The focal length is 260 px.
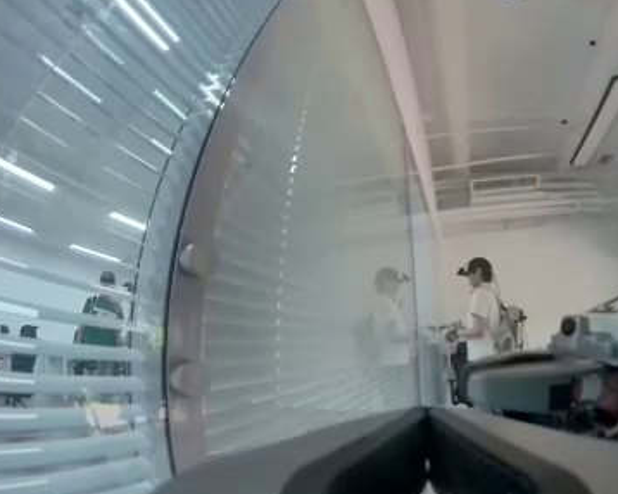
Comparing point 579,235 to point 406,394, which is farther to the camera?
point 579,235

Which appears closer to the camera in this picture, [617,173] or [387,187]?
[387,187]

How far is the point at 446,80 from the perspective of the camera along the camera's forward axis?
6.433 ft

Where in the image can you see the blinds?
[6, 275]

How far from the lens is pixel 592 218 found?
2.108 metres

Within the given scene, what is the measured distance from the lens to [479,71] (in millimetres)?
1750

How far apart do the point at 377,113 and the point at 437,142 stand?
222.5cm

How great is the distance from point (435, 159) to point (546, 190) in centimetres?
140.4

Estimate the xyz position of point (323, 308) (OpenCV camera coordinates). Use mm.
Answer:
(22, 103, 442)

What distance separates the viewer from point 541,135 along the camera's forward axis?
198.7 cm

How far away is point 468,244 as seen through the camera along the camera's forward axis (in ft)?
9.761

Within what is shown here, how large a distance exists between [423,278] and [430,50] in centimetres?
189.2

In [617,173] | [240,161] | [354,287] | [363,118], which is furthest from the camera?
[617,173]

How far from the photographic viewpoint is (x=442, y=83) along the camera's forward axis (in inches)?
78.98

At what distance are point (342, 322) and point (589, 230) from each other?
3.845 m

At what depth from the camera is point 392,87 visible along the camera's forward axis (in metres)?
1.170

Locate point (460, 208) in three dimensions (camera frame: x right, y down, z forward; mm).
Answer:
(1819, -537, 2865)

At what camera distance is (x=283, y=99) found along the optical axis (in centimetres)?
40.1
